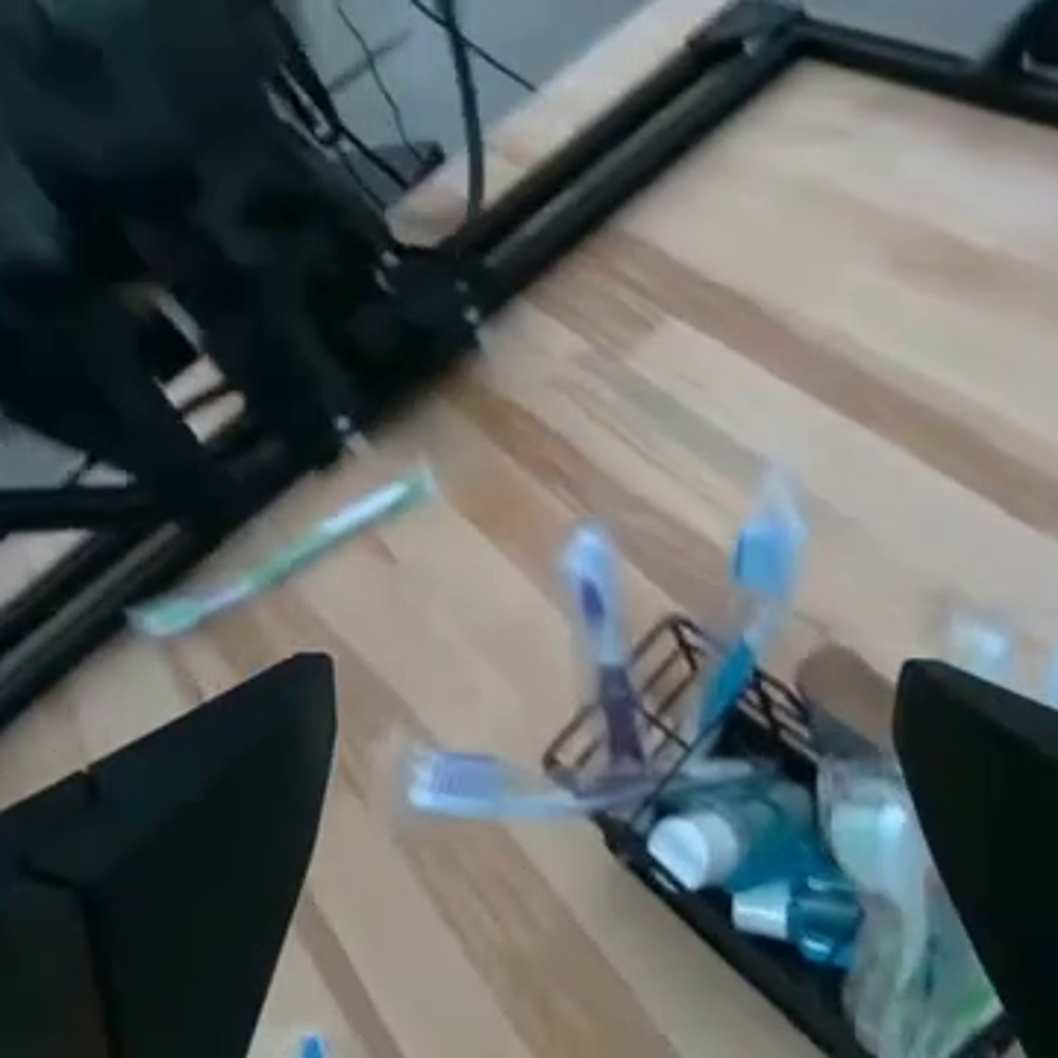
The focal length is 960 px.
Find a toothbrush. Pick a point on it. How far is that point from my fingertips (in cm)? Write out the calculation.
Where the fingertips would meet: at (619, 696), depth ≈ 10.9 cm
Toothbrush: at (163, 618), depth ≈ 57.7 cm
Forward = object depth − fingertip depth = 57.7 − 10.9 = 46.8 cm
Right of the fingertips ≈ -23.1 cm
Down from the fingertips ≈ 3.3 cm
Straight-line distance = √(forward² + right² + down²) = √(46.8² + (-23.1)² + 3.3²) = 52.3 cm
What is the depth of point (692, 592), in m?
0.47
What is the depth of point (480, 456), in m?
0.57
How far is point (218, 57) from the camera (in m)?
0.26
